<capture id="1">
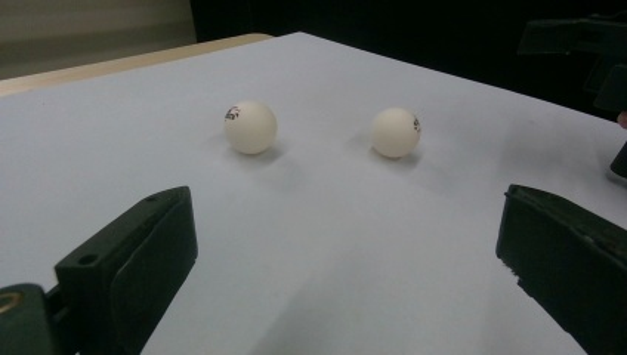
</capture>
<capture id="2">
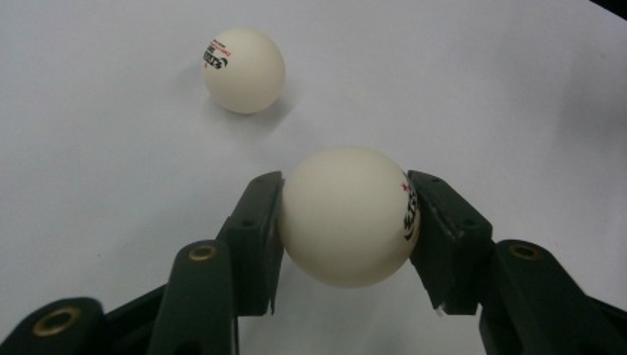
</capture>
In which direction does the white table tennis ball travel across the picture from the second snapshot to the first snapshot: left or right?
Right
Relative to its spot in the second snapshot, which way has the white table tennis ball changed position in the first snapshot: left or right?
Right
